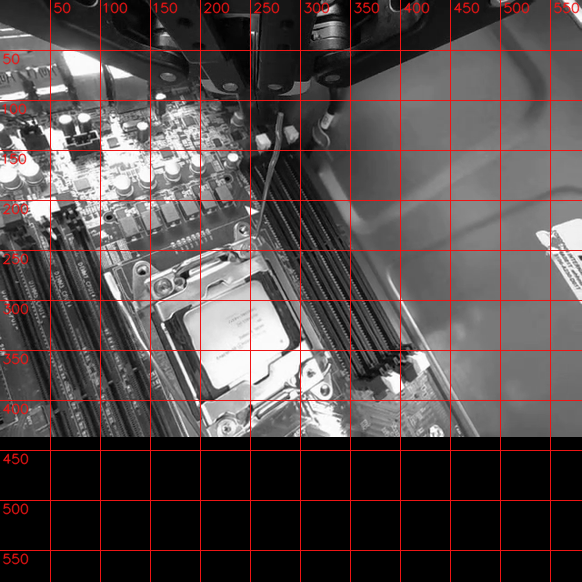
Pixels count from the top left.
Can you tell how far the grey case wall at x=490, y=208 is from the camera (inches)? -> around 5.7 in
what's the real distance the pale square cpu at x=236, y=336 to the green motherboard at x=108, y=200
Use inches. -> around 3.7 in
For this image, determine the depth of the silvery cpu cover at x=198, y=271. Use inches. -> around 7.0 in
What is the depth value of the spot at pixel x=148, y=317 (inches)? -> around 6.5 in
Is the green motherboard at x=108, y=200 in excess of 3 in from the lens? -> yes
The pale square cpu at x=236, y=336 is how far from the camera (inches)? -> around 6.7 in
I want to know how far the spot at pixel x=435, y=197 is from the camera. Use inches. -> around 6.5 in
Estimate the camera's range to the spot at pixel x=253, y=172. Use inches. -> around 8.4 in
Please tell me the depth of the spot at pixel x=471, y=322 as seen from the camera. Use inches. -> around 6.8 in
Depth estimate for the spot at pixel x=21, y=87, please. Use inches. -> around 6.9 in
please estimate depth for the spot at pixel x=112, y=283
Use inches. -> around 6.5 in
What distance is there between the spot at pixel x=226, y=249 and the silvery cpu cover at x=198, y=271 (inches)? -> around 0.7 in
